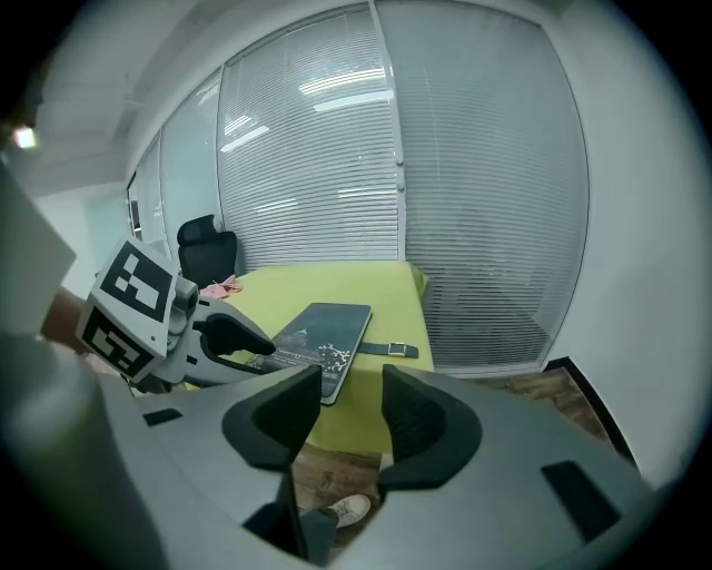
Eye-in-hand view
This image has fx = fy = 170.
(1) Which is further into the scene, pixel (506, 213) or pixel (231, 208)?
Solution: Pixel (231, 208).
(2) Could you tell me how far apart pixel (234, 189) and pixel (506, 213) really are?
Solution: Approximately 1407 mm.
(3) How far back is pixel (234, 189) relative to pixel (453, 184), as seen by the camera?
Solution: Approximately 202 mm.
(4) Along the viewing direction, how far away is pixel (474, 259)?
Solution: Approximately 664 mm.
